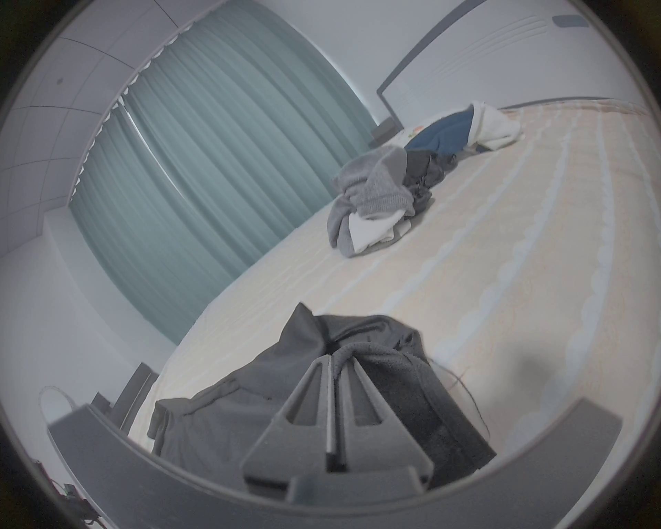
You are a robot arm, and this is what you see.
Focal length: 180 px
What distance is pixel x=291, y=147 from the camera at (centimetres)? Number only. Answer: 126.0
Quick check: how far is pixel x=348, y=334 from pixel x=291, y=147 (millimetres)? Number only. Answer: 1524
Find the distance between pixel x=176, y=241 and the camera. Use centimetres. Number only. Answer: 136.2
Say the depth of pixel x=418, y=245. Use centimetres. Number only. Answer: 22.1
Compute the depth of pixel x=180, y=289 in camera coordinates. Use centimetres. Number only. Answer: 153.0
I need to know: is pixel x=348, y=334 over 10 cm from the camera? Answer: yes
